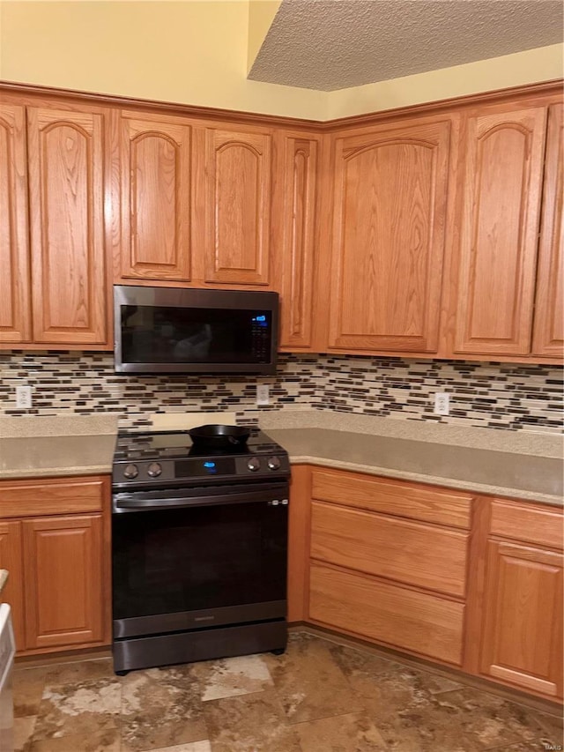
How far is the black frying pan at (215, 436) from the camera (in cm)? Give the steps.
Opposite edges: (189, 436), (250, 436)
Actual size: about 27.4 cm
Size in pixels = 250 - 189 = 61 px
Focal length: about 520 px
Distance = focal length * actual size / size in pixels = 520 * 27.4 / 61 = 233.6 cm
